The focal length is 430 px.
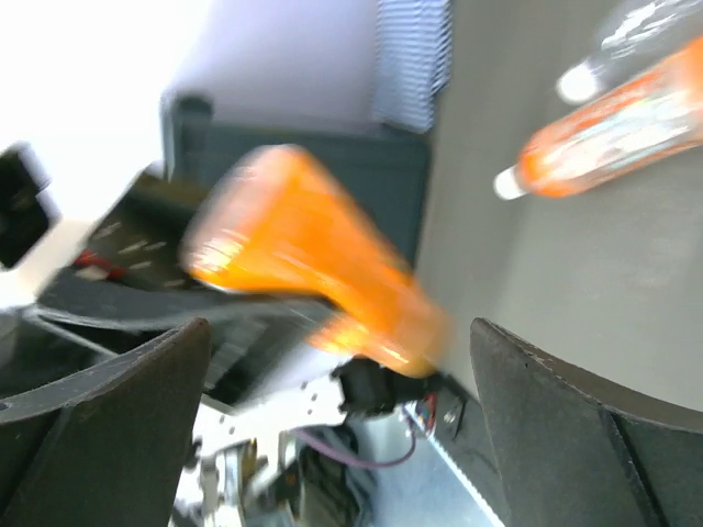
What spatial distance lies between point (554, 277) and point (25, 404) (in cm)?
44.4

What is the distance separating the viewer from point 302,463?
95.3cm

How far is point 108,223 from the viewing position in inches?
8.30

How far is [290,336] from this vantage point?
180 mm

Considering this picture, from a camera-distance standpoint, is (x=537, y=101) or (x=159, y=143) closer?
(x=537, y=101)

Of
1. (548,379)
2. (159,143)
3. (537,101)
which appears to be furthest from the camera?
(159,143)

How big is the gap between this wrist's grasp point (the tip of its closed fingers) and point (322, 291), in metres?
0.018

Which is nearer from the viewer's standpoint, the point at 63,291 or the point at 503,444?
the point at 503,444

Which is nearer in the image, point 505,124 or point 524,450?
point 524,450

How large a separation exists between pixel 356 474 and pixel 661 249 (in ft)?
2.516

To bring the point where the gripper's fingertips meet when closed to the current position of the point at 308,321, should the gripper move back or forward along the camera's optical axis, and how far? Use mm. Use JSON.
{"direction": "forward", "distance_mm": 23}

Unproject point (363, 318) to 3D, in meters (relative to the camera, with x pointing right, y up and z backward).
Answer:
(0.004, -0.020, -0.165)

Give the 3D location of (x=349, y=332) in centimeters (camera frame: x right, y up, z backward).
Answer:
(-0.1, -2.6, -17.0)

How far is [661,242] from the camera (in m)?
0.336

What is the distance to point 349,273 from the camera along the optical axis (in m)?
0.163

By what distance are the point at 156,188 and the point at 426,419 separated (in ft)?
1.829

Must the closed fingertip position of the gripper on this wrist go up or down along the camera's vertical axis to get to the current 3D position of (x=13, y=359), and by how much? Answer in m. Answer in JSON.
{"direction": "down", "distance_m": 0.028}

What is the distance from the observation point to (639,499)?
0.064 meters

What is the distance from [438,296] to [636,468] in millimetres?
563

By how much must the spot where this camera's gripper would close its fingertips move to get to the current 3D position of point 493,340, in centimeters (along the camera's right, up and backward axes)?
(4.5, -0.1, 2.4)

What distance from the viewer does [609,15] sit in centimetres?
35.8

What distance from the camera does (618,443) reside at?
2.67 inches

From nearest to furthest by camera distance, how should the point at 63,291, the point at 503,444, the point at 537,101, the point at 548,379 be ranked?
the point at 548,379
the point at 503,444
the point at 63,291
the point at 537,101

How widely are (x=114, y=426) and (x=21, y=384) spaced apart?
0.185 m

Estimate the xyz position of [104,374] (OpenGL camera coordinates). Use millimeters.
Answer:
(-54, -23, -93)

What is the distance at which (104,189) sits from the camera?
2.207ft
